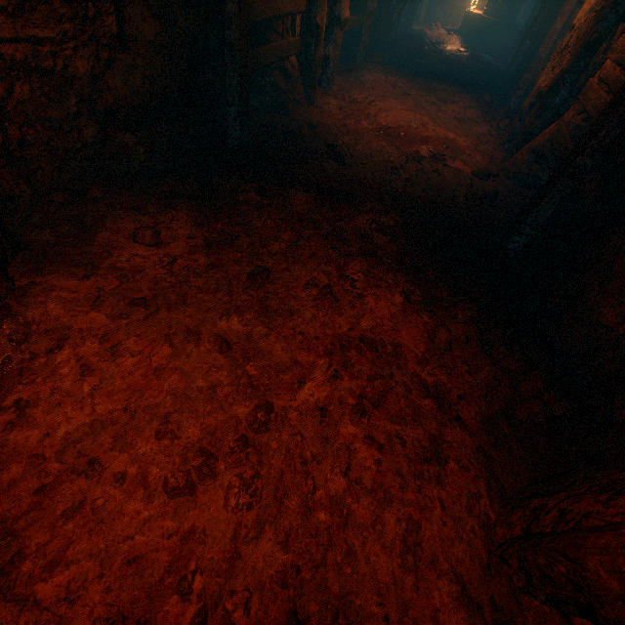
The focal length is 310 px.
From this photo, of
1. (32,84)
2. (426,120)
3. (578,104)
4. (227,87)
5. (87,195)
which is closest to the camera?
(32,84)

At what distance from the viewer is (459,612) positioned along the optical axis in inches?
70.0

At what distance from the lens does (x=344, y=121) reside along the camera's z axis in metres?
6.18

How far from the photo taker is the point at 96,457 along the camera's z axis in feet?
6.70

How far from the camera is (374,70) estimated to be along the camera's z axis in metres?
8.26

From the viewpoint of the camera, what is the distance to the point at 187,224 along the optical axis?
3400 mm

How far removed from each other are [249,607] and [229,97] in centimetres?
527

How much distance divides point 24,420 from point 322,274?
98.8 inches

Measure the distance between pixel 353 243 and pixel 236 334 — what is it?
167 cm

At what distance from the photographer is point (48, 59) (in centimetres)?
272

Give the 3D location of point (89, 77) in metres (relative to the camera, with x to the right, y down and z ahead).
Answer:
(-2.21, -2.33, 3.10)

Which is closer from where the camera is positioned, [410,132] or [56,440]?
[56,440]

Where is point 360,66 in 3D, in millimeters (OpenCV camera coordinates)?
(1304, -6625, 8430)

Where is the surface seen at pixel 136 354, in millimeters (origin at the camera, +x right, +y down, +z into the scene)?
(-1352, 326, 2396)

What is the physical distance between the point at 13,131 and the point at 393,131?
5711 millimetres

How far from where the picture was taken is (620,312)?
2.68m

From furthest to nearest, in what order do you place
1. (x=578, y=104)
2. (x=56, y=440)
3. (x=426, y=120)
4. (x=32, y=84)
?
(x=426, y=120)
(x=578, y=104)
(x=32, y=84)
(x=56, y=440)

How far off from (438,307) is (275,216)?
2056 mm

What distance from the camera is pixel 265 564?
71.0 inches

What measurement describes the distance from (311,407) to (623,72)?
220 inches

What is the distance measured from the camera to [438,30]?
14312 millimetres

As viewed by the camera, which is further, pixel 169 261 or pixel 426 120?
pixel 426 120

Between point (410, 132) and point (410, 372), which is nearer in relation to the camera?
point (410, 372)
